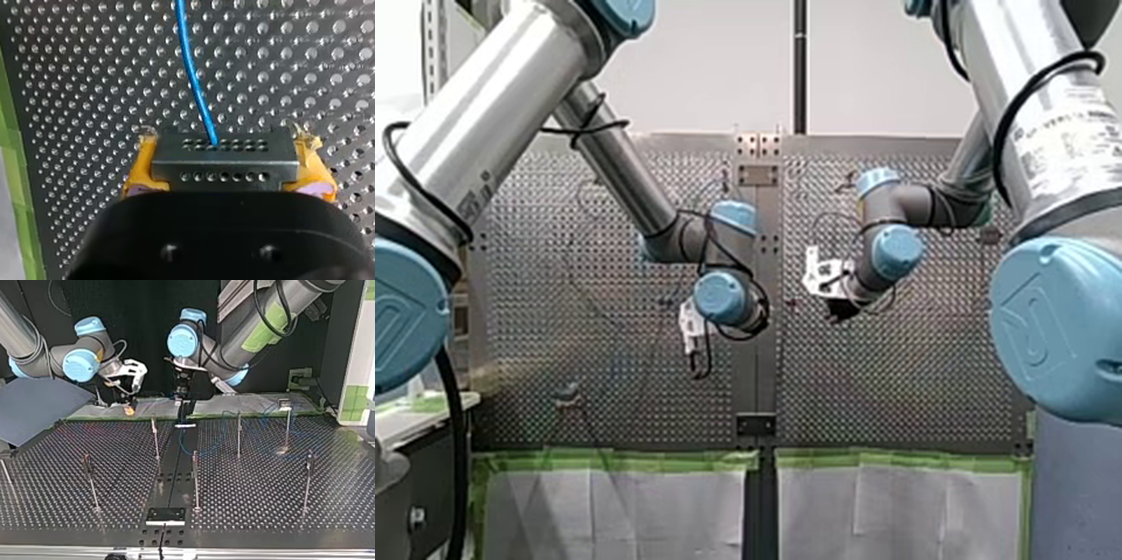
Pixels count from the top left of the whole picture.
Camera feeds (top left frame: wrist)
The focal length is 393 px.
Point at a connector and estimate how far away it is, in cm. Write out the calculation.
Position in the image: (222, 164)
Endpoints: (152, 158), (297, 158)
Span in the image = 297 - 152 = 145 px
True span ≈ 4.6 cm
Distance from the camera = focal length × true span / span in the image = 393 × 4.6 / 145 = 12.5 cm
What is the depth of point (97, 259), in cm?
7.5
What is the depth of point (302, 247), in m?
0.076
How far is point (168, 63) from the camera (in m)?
0.367
